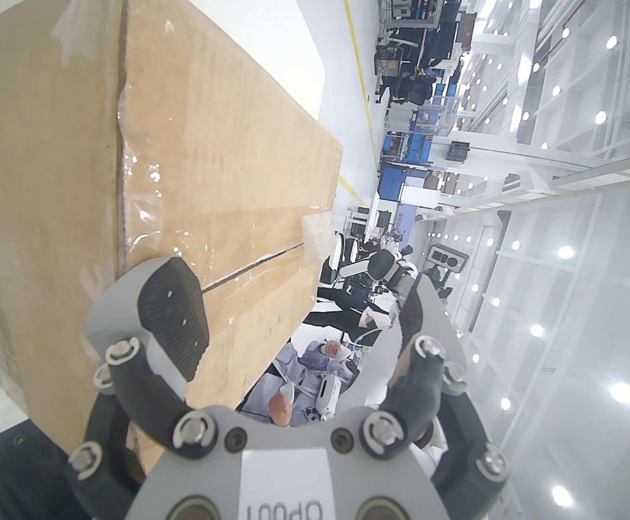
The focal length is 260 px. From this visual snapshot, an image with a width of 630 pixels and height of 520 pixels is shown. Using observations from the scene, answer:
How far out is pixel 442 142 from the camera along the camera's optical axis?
23.545ft

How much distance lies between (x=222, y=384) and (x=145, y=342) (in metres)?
0.119

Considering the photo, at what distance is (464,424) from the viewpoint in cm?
7.0

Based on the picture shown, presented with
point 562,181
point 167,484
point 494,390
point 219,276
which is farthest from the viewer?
point 494,390

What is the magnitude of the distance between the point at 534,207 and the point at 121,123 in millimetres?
7961

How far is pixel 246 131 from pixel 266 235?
0.252ft

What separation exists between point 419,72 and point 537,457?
26.264 feet

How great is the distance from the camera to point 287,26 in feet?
1.445

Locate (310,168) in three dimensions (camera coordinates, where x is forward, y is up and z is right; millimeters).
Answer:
(240, 86, -4)

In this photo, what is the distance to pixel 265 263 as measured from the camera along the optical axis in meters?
0.197

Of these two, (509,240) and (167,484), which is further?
(509,240)

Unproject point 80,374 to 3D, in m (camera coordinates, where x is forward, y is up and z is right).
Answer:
(0.096, -0.049, -0.100)

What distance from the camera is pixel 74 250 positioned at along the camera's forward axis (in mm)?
84

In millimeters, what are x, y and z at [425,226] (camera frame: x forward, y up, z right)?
(8153, 1042, 3429)

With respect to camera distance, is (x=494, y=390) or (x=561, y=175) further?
(x=494, y=390)

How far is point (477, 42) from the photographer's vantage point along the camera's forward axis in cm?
560.8

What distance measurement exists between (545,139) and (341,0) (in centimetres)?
570.2

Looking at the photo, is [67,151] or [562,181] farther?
[562,181]

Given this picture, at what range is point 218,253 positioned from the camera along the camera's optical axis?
134 mm

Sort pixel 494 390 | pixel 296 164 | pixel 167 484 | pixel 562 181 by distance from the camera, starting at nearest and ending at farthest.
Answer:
pixel 167 484 → pixel 296 164 → pixel 562 181 → pixel 494 390

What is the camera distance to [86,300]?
3.32 inches

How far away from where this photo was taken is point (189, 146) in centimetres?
9.4

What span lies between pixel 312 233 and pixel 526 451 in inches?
300.65
